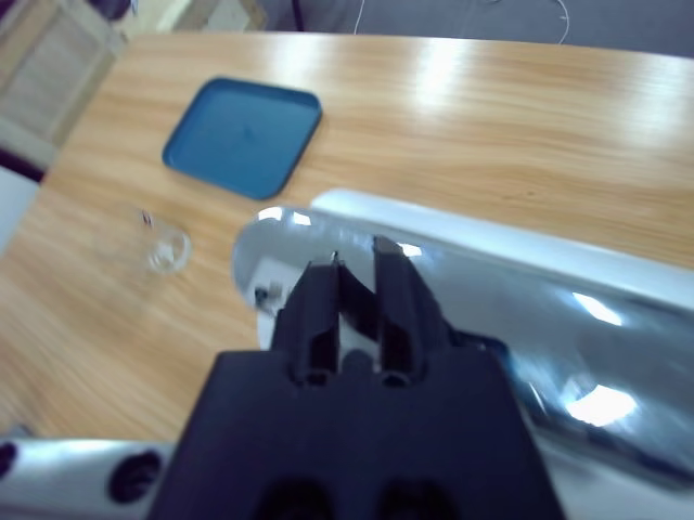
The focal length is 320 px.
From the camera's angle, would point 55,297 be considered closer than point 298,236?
No

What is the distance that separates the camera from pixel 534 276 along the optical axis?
0.334 feet

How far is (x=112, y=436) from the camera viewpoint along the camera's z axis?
39.5 centimetres

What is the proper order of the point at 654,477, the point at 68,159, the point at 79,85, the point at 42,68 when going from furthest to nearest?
the point at 79,85 → the point at 42,68 → the point at 68,159 → the point at 654,477

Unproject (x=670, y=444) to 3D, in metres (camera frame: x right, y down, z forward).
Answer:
(0.081, 0.044, 0.079)

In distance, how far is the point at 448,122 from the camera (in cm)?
37.6

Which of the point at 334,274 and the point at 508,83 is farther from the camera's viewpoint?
the point at 508,83

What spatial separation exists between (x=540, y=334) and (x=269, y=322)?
95 millimetres

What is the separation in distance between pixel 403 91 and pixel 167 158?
36.9 cm

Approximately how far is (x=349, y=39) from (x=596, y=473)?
0.55 meters

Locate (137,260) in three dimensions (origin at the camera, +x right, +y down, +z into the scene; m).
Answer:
(-0.318, -0.021, 0.466)

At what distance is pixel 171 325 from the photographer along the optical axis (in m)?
0.41

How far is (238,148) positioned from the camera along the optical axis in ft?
1.52

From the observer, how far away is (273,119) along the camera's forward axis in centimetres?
45.8

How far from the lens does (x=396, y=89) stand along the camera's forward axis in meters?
0.41

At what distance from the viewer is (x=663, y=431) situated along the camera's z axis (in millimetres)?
80

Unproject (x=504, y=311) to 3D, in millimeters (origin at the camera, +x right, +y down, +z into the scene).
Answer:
(46, 11, 100)

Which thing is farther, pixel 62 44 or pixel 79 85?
pixel 79 85

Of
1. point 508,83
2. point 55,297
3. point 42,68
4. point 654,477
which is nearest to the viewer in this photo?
point 654,477

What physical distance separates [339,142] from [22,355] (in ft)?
1.93

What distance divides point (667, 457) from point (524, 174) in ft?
1.01

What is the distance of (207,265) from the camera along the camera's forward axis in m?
0.42

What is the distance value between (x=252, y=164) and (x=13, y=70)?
614 mm
